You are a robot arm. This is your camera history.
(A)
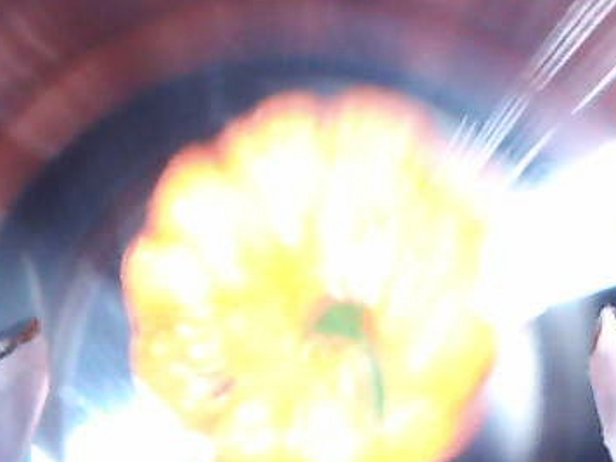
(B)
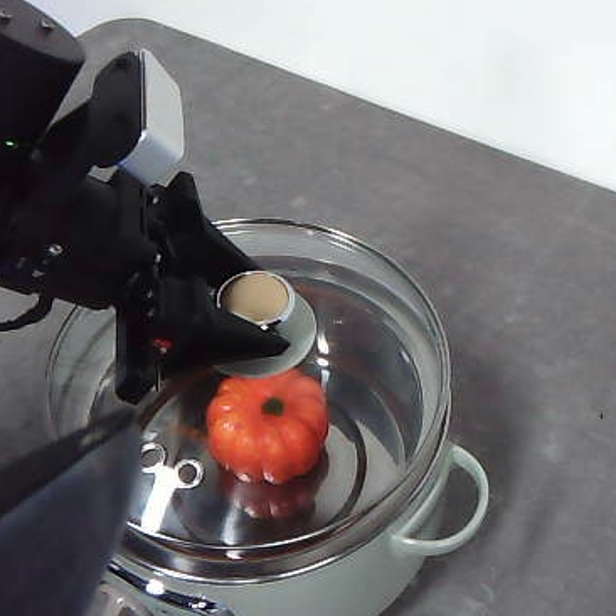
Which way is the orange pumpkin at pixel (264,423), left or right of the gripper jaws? Easy: left.
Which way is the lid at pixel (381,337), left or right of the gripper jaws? The answer is left.
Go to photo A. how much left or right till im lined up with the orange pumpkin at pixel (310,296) My estimate is 0.2 cm left.
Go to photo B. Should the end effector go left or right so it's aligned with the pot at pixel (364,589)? Left!
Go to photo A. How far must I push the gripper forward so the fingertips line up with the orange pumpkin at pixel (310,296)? It's 1.5 cm.
